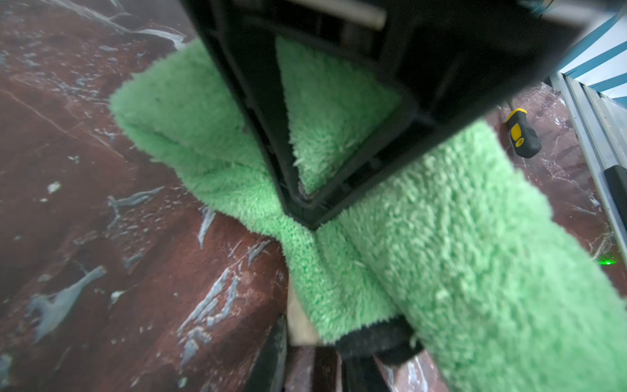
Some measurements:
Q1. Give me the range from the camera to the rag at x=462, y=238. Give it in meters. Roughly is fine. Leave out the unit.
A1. 0.05

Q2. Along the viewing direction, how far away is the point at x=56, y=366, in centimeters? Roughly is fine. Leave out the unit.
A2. 8

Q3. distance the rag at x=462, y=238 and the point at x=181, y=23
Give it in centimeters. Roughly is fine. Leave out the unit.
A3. 25

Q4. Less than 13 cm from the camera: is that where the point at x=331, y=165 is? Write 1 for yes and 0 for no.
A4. 1

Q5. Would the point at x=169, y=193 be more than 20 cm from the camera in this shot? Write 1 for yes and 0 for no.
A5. 0

